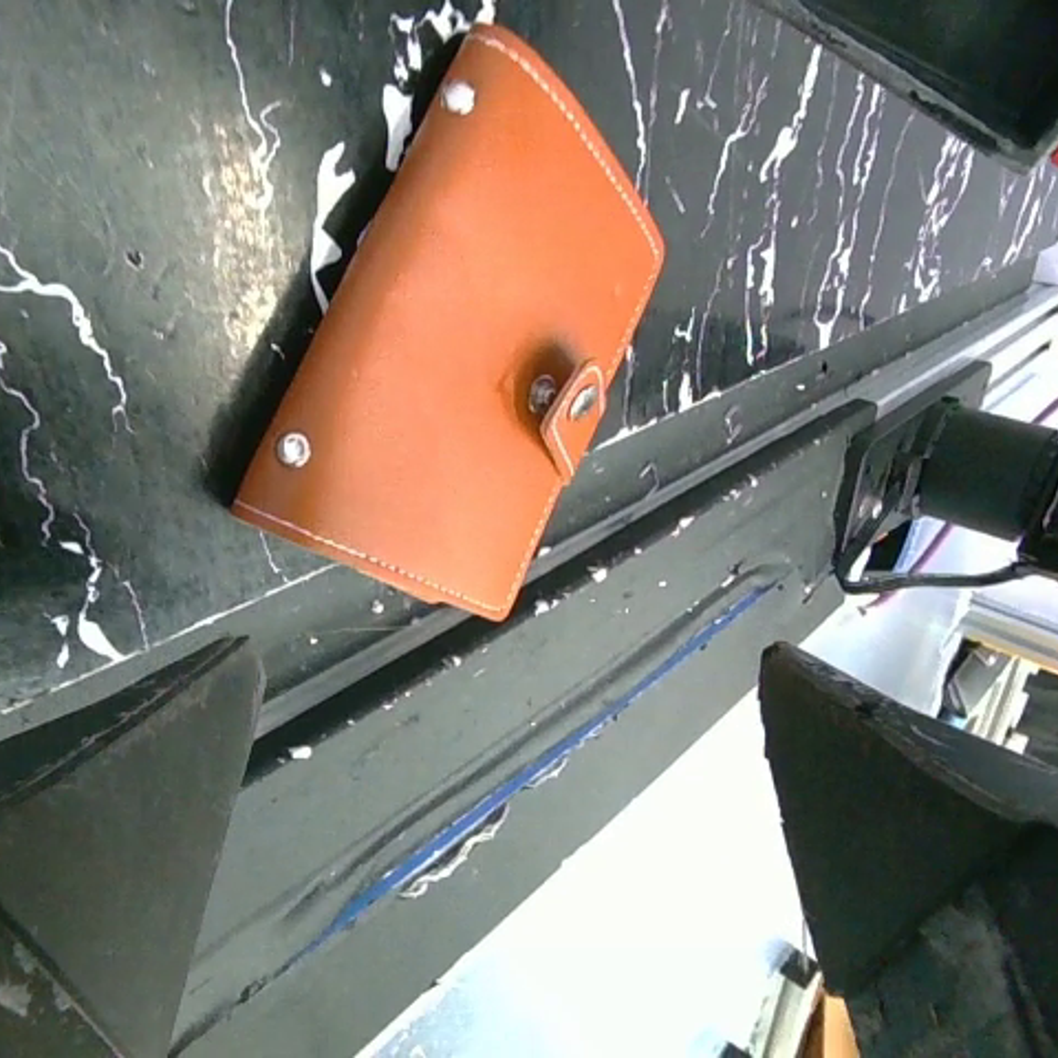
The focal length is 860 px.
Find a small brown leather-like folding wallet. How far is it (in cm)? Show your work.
Position in the image: (444, 406)
Edges: (362, 572), (586, 118)
Size in the image = √((586 - 362)² + (572 - 118)²) = 506 px
Real size ≈ 10.5 cm
Depth = focal length × real size / size in the image = 860 × 10.5 / 506 = 17.8 cm
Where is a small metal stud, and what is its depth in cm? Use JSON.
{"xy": [292, 450], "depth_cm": 15.8}
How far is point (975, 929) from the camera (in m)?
0.08
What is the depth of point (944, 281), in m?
0.44
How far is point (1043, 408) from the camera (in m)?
0.71
